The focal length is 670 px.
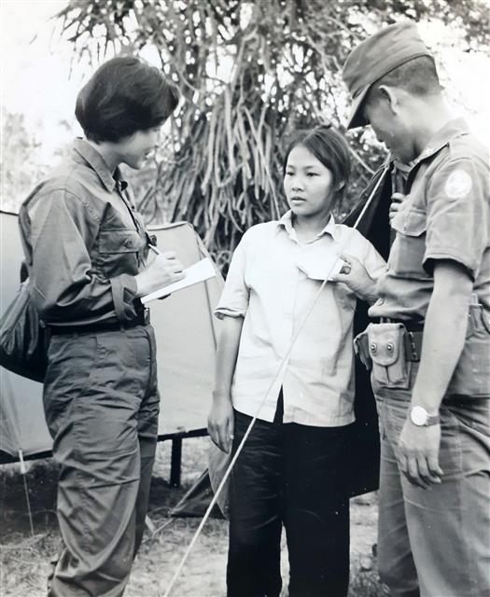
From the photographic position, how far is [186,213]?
4.21m

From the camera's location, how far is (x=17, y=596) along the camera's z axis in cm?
262

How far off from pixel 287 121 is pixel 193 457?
7.66 feet

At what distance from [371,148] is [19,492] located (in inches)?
114

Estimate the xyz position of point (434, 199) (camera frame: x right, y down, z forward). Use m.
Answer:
(0.43, -0.23, 1.54)

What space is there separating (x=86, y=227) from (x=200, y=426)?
5.85 ft

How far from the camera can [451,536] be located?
1521 mm

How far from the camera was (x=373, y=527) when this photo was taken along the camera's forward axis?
3.40 metres

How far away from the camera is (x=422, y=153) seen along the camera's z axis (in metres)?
1.65

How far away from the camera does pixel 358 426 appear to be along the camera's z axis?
229cm

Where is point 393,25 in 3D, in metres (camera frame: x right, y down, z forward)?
(0.39, -0.72, 1.78)

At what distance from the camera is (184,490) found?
3.90m

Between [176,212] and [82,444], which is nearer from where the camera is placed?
[82,444]

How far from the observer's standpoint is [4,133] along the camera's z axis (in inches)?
240

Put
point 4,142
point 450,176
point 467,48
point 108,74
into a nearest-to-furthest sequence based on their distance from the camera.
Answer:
point 450,176
point 108,74
point 467,48
point 4,142

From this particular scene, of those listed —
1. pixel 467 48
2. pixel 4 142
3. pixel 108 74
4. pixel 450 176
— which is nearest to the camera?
pixel 450 176

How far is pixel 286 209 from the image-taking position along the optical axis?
408cm

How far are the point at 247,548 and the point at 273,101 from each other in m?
2.81

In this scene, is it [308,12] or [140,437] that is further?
[308,12]

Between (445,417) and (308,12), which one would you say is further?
(308,12)

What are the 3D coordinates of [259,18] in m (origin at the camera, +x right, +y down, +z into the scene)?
(0.08, -1.65, 3.96)

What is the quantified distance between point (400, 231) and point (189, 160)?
8.87 ft

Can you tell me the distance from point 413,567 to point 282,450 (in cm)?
50
